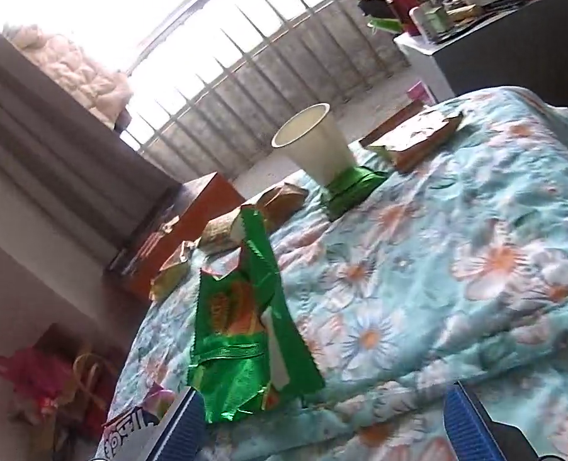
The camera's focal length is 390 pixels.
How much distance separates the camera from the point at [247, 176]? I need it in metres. 2.469 metres, roughly.
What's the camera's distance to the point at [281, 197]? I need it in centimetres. I'd say 47.6 centimetres.
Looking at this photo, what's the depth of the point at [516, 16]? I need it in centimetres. About 75.5 centimetres.
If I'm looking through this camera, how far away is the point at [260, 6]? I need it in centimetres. 197.8 centimetres from the camera.
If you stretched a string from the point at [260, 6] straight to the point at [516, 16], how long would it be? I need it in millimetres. I'd say 1593 millimetres.
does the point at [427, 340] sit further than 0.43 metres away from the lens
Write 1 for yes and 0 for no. 0
